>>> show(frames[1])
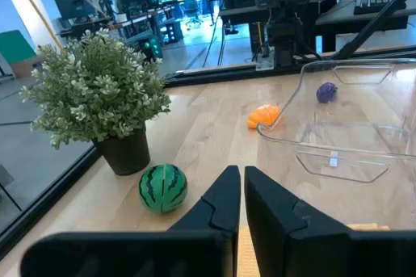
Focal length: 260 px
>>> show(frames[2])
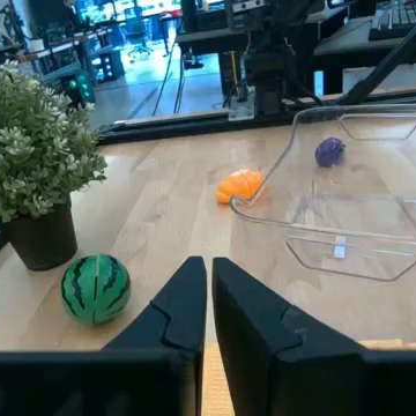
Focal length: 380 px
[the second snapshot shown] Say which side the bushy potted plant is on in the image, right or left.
Left.

